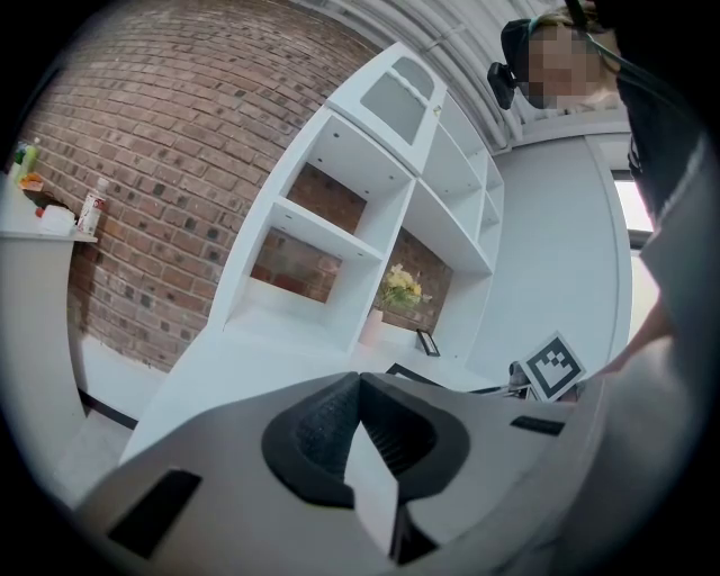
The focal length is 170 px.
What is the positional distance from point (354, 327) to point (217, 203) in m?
0.575

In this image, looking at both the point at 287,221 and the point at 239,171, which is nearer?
the point at 287,221

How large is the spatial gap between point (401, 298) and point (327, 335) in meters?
0.279

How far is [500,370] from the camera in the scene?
798mm

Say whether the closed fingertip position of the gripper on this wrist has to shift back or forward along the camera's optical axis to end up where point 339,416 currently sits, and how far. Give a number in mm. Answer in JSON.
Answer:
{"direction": "back", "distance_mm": 36}

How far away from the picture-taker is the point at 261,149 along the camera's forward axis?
0.453 meters

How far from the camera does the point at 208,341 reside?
0.634ft

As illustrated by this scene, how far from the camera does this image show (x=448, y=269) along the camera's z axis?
106.6 cm

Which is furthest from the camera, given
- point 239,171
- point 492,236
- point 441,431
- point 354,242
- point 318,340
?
point 492,236

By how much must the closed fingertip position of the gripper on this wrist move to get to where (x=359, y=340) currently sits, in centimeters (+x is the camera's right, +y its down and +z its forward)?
(-0.5, 13.3, 44.4)

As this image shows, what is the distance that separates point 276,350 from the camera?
0.267 m

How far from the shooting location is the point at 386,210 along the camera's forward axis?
0.453 meters

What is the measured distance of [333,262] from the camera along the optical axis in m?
0.657

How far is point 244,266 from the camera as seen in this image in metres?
0.258

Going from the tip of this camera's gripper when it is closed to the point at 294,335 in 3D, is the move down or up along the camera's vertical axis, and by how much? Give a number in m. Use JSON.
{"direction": "down", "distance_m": 0.059}

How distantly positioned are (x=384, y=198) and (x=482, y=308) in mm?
724

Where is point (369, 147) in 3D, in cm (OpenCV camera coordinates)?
(2.7, -33.0, 34.3)

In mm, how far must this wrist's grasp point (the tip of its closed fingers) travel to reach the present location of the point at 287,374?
175

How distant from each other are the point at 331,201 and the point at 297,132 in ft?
1.037

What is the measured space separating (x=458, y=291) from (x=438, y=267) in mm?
200

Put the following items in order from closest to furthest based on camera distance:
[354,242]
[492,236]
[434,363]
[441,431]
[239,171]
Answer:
[441,431]
[354,242]
[239,171]
[434,363]
[492,236]

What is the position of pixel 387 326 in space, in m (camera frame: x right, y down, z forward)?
(0.128, 0.185, 0.728)

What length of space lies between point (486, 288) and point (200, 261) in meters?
1.219

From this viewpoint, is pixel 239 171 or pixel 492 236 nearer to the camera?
pixel 239 171

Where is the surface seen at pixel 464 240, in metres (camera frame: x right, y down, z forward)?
(0.419, -0.178, 0.601)

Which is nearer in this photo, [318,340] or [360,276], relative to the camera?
[318,340]

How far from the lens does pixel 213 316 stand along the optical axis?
0.763 feet
